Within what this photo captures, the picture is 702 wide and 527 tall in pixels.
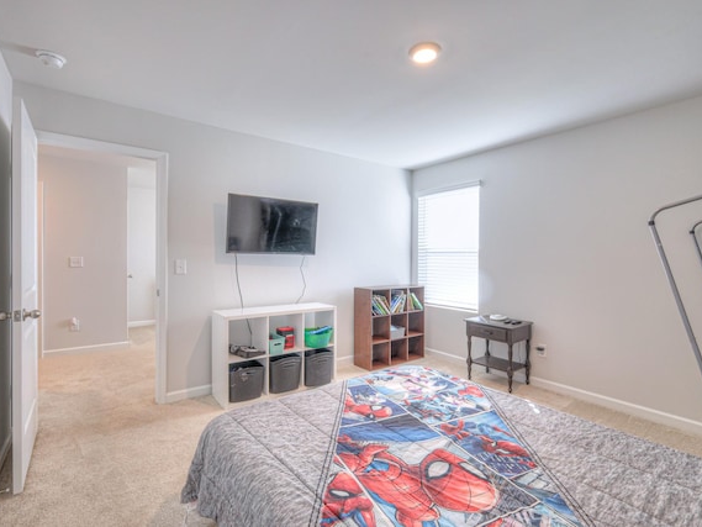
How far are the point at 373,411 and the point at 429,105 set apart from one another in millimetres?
2290

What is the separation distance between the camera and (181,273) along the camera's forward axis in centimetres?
321

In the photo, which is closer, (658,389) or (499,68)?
(499,68)

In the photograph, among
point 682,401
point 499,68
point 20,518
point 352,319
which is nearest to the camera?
point 20,518

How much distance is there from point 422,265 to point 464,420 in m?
3.33

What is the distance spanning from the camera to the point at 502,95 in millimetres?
2700

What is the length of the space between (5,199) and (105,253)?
2.65 meters

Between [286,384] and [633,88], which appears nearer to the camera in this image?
[633,88]

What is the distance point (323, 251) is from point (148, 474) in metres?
2.61

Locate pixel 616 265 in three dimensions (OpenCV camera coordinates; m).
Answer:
(2.21, 0.02, 3.15)

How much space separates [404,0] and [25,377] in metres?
2.82

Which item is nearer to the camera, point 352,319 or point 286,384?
point 286,384

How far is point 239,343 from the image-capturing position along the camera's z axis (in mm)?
3499

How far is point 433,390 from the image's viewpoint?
2.06m

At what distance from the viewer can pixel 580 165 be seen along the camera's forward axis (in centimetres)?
335

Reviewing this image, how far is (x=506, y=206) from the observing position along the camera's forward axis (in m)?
3.91

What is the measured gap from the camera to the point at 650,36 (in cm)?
201

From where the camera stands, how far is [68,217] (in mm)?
4510

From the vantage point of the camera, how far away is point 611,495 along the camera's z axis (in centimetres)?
119

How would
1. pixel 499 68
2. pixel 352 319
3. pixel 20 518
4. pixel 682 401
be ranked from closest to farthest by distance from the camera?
pixel 20 518 → pixel 499 68 → pixel 682 401 → pixel 352 319

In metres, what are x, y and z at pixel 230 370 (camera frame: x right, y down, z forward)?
(-1.04, 0.92, 3.12)

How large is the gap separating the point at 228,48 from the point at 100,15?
0.63 meters

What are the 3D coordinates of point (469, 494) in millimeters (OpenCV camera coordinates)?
(374, 732, 1182)
